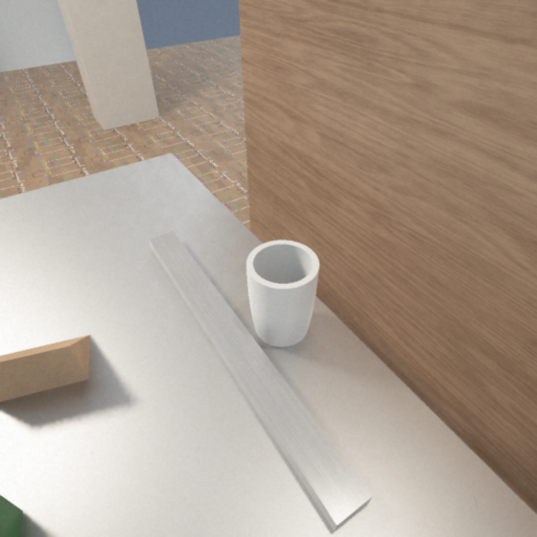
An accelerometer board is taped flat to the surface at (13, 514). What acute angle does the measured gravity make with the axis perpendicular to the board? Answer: 90 degrees
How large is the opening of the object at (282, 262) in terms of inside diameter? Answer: 42 mm
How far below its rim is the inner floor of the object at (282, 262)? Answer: 61 mm
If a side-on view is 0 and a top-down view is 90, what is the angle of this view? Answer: 43 degrees
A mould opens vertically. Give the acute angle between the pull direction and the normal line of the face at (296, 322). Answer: 86 degrees
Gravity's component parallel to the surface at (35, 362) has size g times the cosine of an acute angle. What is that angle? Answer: 0 degrees
